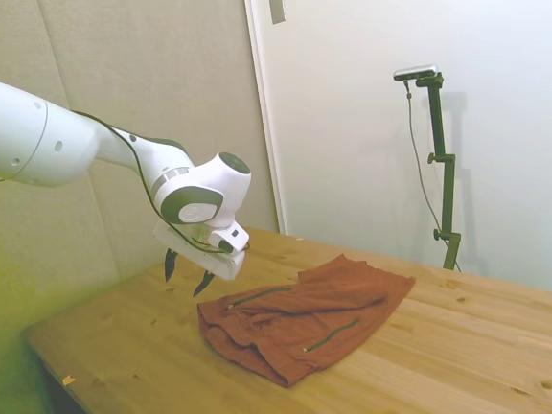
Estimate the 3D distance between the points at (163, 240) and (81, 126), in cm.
35.9
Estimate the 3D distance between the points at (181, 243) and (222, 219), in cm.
12.8
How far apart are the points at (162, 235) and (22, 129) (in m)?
0.41
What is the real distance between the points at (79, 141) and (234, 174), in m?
0.26
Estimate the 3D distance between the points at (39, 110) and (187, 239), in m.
0.40
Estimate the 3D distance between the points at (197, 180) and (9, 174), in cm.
26.5
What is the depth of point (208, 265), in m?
0.79
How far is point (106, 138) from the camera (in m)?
0.60
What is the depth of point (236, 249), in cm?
74.3
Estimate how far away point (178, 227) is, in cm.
77.5
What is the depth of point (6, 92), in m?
0.42
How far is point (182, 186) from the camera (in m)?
0.63
